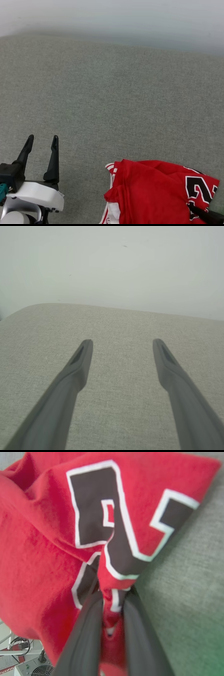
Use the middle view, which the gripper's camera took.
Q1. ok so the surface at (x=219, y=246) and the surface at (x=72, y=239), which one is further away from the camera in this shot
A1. The surface at (x=72, y=239)

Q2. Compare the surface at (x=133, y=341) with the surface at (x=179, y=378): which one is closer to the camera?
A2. The surface at (x=179, y=378)

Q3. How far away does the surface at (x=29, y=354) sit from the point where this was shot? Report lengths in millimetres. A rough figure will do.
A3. Roughly 285 mm

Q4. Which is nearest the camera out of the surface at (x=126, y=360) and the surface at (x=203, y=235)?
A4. The surface at (x=126, y=360)

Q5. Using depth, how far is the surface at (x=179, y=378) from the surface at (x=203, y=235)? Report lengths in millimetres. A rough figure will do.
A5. Roughly 579 mm

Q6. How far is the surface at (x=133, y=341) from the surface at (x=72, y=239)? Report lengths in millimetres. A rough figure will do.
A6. Roughly 470 mm

